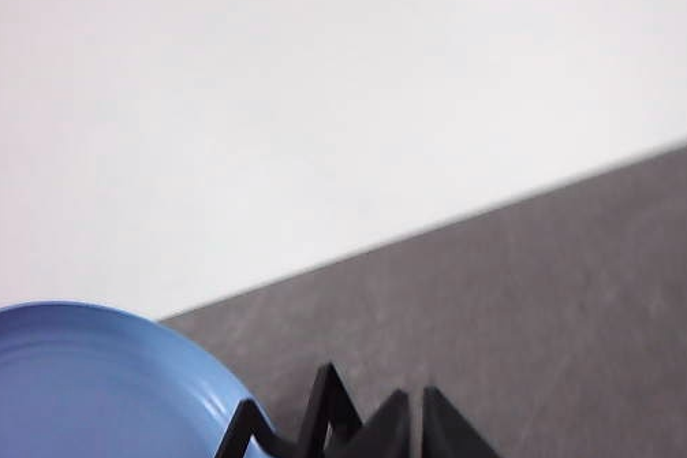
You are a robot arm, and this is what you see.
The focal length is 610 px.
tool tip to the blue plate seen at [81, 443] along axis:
17.1 cm.
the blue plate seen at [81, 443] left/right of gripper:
Left.
